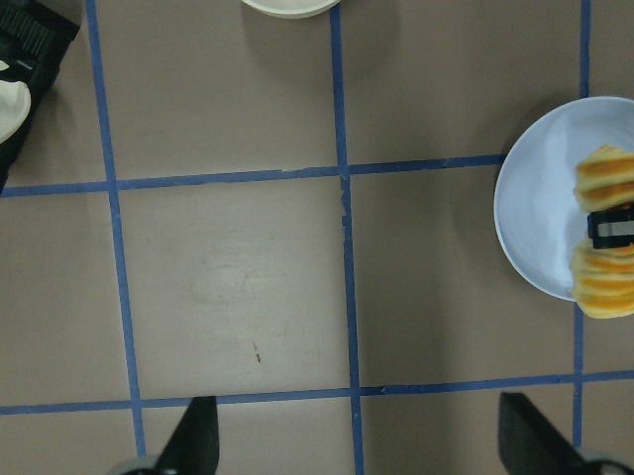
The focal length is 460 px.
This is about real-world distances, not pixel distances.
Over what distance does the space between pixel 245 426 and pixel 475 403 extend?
262 mm

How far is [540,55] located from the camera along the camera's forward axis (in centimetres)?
45.3

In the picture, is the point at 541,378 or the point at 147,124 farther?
the point at 541,378

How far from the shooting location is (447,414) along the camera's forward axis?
20.53 inches

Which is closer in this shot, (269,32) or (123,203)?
(269,32)

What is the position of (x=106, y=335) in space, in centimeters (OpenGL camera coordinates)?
(-24.1, -11.0, -50.9)

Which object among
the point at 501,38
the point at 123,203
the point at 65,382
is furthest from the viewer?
the point at 65,382

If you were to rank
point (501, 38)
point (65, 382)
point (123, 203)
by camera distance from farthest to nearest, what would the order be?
point (65, 382) → point (123, 203) → point (501, 38)

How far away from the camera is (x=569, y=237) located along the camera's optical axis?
483mm

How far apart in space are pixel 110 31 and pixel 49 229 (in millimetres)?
214

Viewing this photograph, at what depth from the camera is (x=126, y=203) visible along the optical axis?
0.48 m

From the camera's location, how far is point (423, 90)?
461 millimetres

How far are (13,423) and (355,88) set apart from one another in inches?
21.07

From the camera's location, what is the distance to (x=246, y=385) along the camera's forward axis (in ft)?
1.70

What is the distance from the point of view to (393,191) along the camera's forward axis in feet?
1.57

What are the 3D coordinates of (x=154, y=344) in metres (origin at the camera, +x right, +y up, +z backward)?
(-0.189, -0.120, -0.511)

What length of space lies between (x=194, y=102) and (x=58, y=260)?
225mm

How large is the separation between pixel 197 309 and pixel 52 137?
9.09 inches

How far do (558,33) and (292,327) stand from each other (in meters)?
0.40

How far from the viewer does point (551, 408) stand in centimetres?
51.8

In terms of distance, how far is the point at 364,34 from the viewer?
451mm

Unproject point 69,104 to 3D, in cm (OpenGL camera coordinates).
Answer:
(-25.8, 13.3, -46.6)
